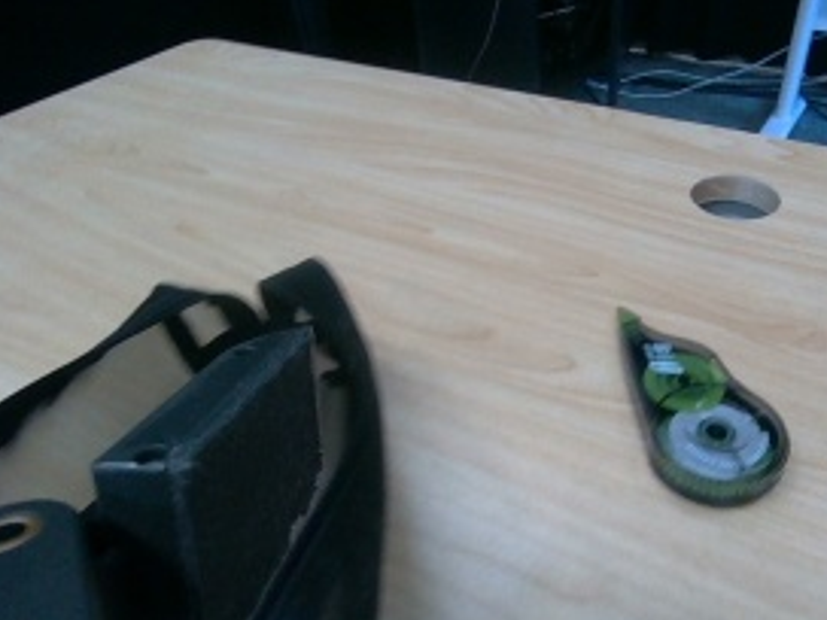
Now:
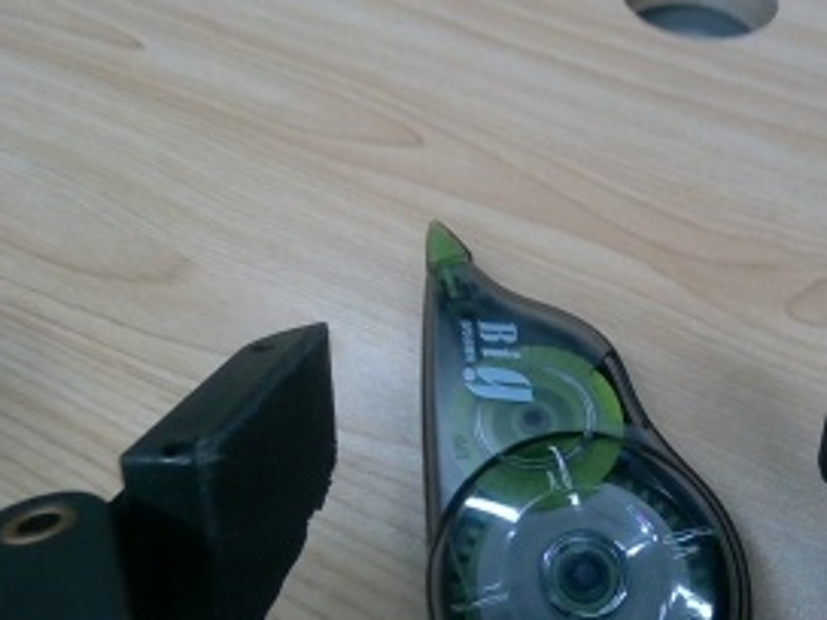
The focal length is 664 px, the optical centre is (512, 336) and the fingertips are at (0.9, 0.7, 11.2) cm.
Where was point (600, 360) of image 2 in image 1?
[709, 359]
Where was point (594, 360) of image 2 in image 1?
[706, 359]
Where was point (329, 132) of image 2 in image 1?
[546, 270]
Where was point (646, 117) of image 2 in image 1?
[713, 259]
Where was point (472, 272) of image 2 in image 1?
[642, 326]
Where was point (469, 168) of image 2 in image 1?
[625, 286]
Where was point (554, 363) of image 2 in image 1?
[689, 360]
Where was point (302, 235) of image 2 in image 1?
[545, 317]
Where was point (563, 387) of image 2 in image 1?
[695, 368]
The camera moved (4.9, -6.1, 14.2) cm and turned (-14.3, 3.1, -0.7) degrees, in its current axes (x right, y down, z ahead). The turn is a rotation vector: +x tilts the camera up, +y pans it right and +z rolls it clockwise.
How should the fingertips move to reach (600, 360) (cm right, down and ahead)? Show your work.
In image 1: (709, 359)
Lens distortion: small
Corrected for the turn = (709, 359) rotated by (14.3, -3.1, 0.7) degrees = (675, 194)
Parallax in y = 194 - 360 = -166 px
Pixels from centre = 194 - 336 = -142 px
Depth = (focal length * move down - pixels from centre * move ahead) / parallax = (664 * (-6.1) - (-142) * 14.2) / (-166) = (-4050.4 - (-2016.4)) / (-166) = -2034 / (-166) = 12.3 cm
Right of the camera = (x - centre x) * depth / focal length = (600 - 512) * 12.3 / 664 = 1.6 cm
Down from the camera = (y - centre y) * depth / focal length = (360 - 336) * 12.3 / 664 = 0.4 cm
From the fingertips = (right, down, depth) - fingertips = (1.6, 0.4, 12.3) - (0.9, 0.7, 11.2) = (0.7, -0.3, 1.1) cm
If I closed now, would that point be between the fingertips? maybe
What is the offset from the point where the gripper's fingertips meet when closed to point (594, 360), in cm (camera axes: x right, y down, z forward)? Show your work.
In image 1: (706, 359)
Lens distortion: small
Corrected for the turn = (706, 359) rotated by (14.3, -3.1, 0.7) degrees = (672, 194)
Parallax in y = 194 - 360 = -166 px
Pixels from centre = 194 - 336 = -142 px
Depth = (focal length * move down - pixels from centre * move ahead) / parallax = (664 * (-6.1) - (-142) * 14.2) / (-166) = (-4050.4 - (-2016.4)) / (-166) = -2034 / (-166) = 12.3 cm
Right of the camera = (x - centre x) * depth / focal length = (594 - 512) * 12.3 / 664 = 1.5 cm
Down from the camera = (y - centre y) * depth / focal length = (360 - 336) * 12.3 / 664 = 0.4 cm
From the fingertips = (right, down, depth) - fingertips = (1.5, 0.4, 12.3) - (0.9, 0.7, 11.2) = (0.6, -0.3, 1.1) cm
If I closed now, would that point be between the fingertips? maybe
